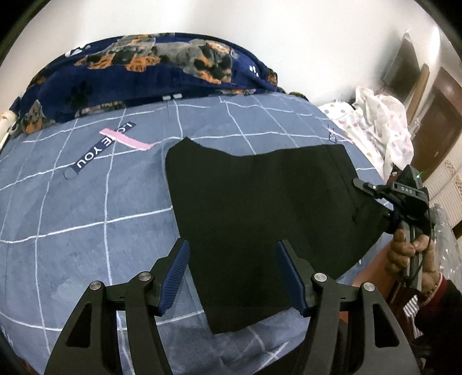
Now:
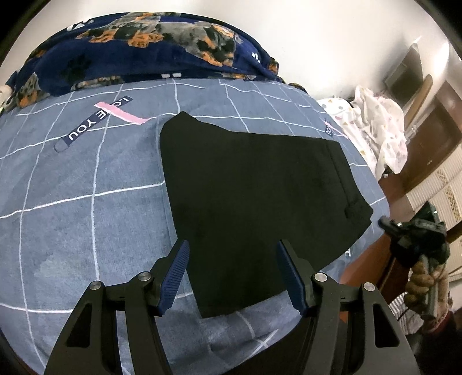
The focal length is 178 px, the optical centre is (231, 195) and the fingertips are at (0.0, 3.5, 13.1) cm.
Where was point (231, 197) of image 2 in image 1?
[238, 219]
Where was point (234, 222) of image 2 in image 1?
[242, 244]
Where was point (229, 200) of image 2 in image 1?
[236, 222]
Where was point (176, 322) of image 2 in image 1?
[190, 340]
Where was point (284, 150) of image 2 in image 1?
[288, 164]
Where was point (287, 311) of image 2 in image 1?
[296, 324]
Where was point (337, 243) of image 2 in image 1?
[347, 253]
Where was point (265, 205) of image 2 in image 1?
[272, 224]
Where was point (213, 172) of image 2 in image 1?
[220, 196]
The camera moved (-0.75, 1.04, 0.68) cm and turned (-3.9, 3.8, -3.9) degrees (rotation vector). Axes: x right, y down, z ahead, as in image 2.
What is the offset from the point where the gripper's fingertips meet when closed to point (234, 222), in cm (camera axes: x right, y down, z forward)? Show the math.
Match in image 1: (242, 244)
Lens distortion: small
Corrected for the turn = (242, 244) rotated by (3.9, -3.8, 3.9) degrees = (227, 231)
Parallax in y = 231 - 222 = 9 px, too small to triangulate
Estimated depth: about 18.0 cm
Right of the camera = (x - centre x) * depth / focal length = (234 - 231) * 18.0 / 178 = 0.3 cm
Down from the camera = (y - centre y) * depth / focal length = (222 - 195) * 18.0 / 178 = 2.7 cm
Offset = (right, down, depth) - fingertips = (0.3, 2.7, 18.0) - (0.0, 3.5, 13.1) = (0.3, -0.8, 4.9) cm
Would the fingertips close on that exact spot? no
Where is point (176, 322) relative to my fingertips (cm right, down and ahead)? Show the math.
Match in image 1: (190, 340)
Lens distortion: too large to triangulate
Estimated depth: about 12.2 cm
Right of the camera: about -4.9 cm
Down from the camera: about 11.3 cm
Offset = (right, down, depth) - fingertips = (-4.9, 11.3, 12.2) - (0.0, 3.5, 13.1) = (-4.9, 7.8, -0.9) cm
Would the fingertips close on that exact spot? no
